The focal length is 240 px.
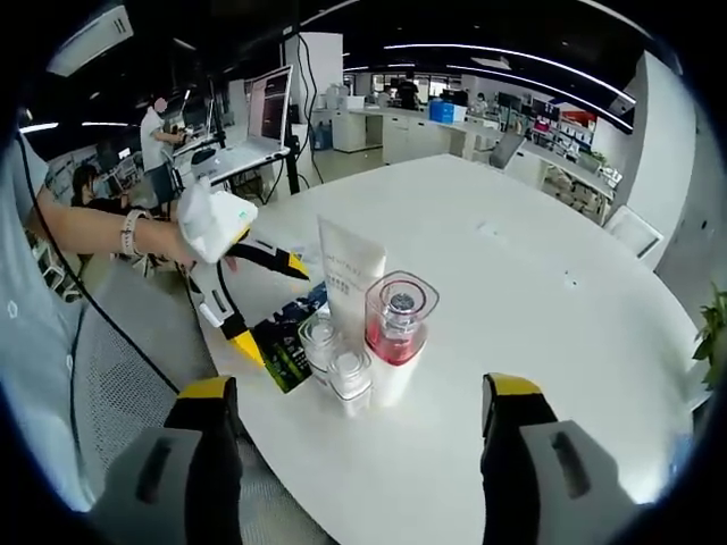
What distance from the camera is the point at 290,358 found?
0.275 m

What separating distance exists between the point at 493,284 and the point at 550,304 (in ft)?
0.403

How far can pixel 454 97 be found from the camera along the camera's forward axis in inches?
153.90

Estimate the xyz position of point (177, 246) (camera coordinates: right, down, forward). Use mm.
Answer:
(-199, -28, 204)

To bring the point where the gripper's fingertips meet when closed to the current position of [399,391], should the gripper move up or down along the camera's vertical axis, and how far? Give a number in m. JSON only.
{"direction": "down", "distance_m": 0.058}

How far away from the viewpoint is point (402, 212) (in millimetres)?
545

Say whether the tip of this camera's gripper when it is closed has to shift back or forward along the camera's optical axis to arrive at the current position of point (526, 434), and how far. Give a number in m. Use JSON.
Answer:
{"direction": "back", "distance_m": 0.076}

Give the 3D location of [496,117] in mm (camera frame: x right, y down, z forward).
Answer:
(2972, -3392, 3796)

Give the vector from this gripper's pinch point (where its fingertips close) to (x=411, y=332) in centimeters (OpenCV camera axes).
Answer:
(2.0, -1.8, 1.7)

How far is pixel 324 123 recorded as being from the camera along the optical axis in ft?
10.820

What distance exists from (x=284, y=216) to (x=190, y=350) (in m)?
0.375

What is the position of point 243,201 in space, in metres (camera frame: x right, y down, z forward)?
(-0.116, -0.070, 0.210)

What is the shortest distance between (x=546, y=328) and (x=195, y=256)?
0.485m

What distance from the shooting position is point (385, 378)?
172 millimetres

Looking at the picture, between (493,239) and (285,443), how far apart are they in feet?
1.739

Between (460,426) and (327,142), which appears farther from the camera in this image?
(327,142)

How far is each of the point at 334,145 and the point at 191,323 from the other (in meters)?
3.814

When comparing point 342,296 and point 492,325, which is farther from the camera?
point 492,325

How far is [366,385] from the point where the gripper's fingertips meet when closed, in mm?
56

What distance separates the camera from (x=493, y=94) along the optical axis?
3.517 metres

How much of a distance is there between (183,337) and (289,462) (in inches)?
8.99

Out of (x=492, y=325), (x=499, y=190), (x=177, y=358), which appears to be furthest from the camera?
(x=499, y=190)

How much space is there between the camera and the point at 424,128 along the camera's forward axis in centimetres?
229.8

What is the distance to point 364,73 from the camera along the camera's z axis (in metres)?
4.125

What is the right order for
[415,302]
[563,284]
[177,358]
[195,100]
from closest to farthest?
[415,302]
[177,358]
[563,284]
[195,100]

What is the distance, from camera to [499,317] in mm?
317

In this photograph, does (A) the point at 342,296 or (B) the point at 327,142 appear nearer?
(A) the point at 342,296
